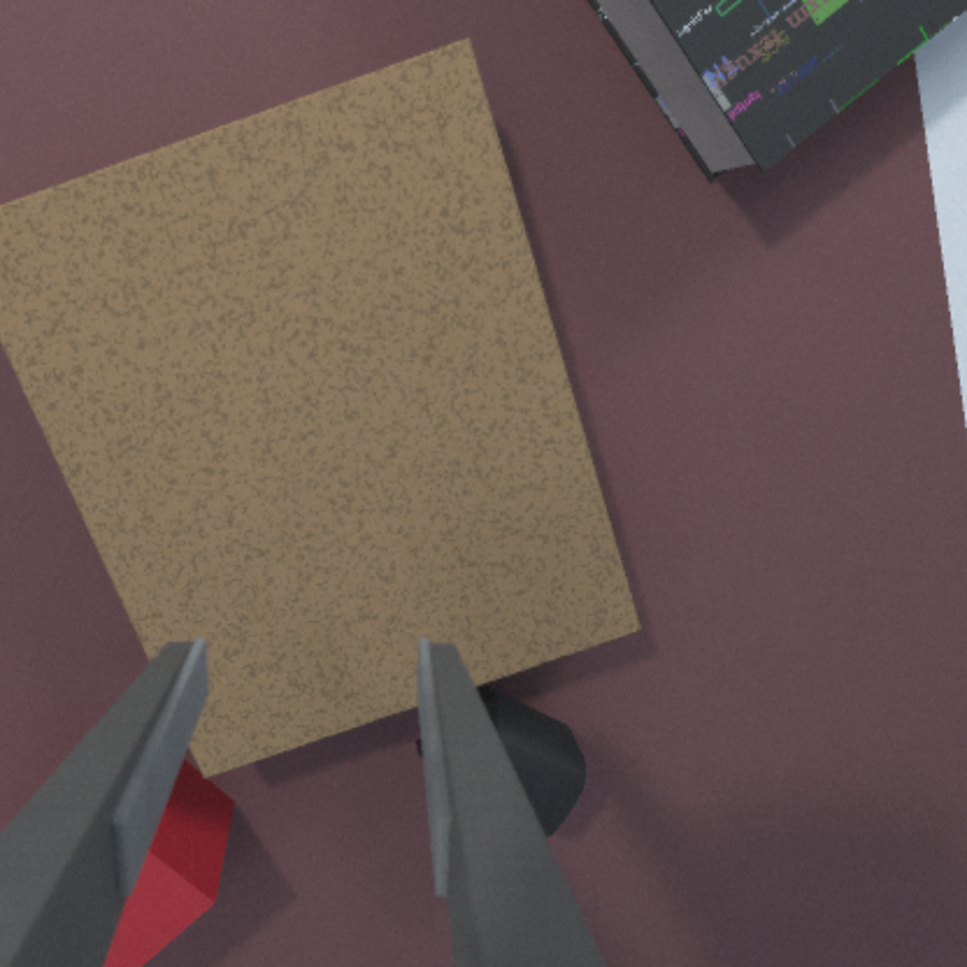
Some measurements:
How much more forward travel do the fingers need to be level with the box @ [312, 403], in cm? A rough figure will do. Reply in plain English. Only counting the approach direction, the box @ [312, 403] is forward of the fingertip plane by 7 cm.
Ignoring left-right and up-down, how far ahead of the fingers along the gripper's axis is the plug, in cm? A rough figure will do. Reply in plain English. The axial distance from the jaws to the plug is 7 cm.
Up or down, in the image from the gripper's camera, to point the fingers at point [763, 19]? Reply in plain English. In this camera frame, the fingers aim at point [763, 19] once they move up.
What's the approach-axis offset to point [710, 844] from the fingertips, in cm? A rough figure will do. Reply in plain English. For the fingertips to be even with point [710, 844], the arm must advance 11 cm.
